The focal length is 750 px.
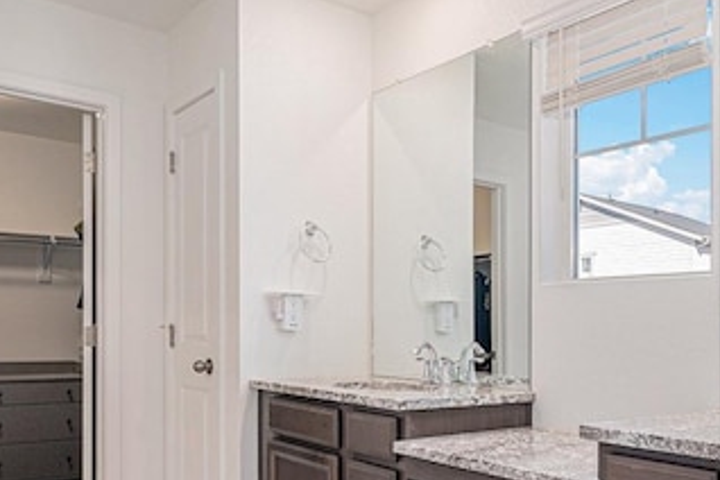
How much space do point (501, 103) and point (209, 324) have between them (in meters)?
1.50

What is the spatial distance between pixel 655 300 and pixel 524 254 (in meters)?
0.54

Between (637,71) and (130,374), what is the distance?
99.6 inches

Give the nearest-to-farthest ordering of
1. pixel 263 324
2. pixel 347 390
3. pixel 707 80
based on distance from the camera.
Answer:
pixel 707 80 < pixel 347 390 < pixel 263 324

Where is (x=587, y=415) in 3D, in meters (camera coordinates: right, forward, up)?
(0.72, 2.29, -0.55)

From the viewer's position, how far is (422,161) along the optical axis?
3.11m

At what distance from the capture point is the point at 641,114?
2.25m

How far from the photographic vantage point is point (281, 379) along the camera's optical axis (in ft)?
10.0

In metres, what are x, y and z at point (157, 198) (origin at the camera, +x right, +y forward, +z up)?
(-0.94, 3.66, 0.18)

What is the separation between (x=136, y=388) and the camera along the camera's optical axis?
353cm

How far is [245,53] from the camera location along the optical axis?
10.3 ft

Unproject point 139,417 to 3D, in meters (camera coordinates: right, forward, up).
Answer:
(-1.01, 3.51, -0.83)

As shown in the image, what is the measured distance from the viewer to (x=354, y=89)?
11.2 ft

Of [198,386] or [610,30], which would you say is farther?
[198,386]

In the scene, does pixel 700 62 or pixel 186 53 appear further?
pixel 186 53

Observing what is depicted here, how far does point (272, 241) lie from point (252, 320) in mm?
332

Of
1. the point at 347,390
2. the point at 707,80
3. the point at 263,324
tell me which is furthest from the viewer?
the point at 263,324

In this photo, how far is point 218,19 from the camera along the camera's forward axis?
3.30 metres

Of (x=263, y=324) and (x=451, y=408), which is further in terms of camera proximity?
(x=263, y=324)

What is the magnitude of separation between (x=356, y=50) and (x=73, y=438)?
11.6 feet

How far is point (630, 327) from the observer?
2191 mm

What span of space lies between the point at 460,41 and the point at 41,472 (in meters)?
4.15

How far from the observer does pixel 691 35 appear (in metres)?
2.10
